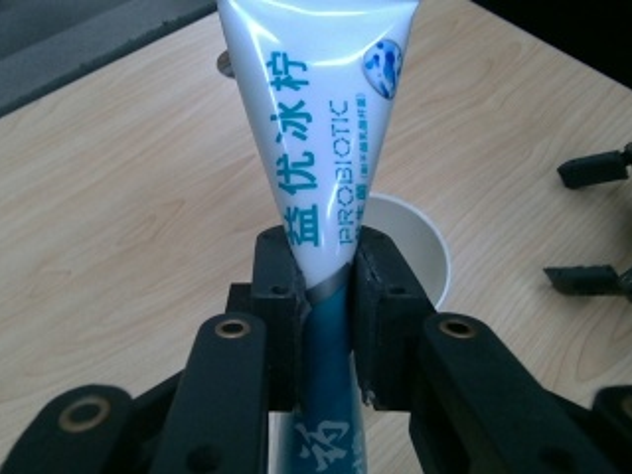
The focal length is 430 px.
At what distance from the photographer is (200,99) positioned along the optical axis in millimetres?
390

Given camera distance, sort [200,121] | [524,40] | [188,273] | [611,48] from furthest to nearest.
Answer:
[611,48] > [524,40] > [200,121] > [188,273]

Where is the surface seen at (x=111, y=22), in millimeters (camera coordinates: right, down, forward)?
(-690, -724, 1380)

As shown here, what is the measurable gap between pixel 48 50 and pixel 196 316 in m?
1.441

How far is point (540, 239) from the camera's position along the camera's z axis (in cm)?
33.3

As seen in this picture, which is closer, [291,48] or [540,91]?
[291,48]

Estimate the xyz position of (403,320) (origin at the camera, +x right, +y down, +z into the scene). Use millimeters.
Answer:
(15, 15, 78)

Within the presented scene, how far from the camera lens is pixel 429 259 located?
213mm

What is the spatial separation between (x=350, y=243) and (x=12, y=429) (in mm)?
276

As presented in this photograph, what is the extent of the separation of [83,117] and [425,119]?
0.309m

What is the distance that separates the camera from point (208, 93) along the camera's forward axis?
395 mm

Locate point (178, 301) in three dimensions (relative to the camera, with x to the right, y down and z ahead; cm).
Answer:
(-9.6, 4.5, 29.3)

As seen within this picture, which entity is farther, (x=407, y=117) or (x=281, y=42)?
(x=407, y=117)

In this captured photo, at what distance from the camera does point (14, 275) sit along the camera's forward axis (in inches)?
11.60

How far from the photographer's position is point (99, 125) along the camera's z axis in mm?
369

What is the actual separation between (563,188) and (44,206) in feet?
1.362

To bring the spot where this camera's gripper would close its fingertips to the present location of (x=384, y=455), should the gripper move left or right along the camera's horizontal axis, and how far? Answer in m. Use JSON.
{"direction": "right", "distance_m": 0.040}

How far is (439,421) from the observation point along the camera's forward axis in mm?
71

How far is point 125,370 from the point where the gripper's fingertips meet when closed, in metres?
0.212

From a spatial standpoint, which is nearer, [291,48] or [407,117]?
[291,48]

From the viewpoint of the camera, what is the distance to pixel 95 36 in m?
1.344

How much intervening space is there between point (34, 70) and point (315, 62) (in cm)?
155.4

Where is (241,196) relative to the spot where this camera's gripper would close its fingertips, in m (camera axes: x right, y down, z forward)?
(-0.059, -0.040, 0.225)

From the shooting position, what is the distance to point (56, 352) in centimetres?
27.0

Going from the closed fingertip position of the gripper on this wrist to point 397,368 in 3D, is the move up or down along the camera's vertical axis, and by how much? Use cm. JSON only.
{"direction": "down", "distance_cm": 1.7}

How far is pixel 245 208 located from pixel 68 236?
0.454 ft

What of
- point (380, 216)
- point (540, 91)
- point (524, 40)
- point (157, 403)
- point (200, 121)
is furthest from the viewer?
point (524, 40)
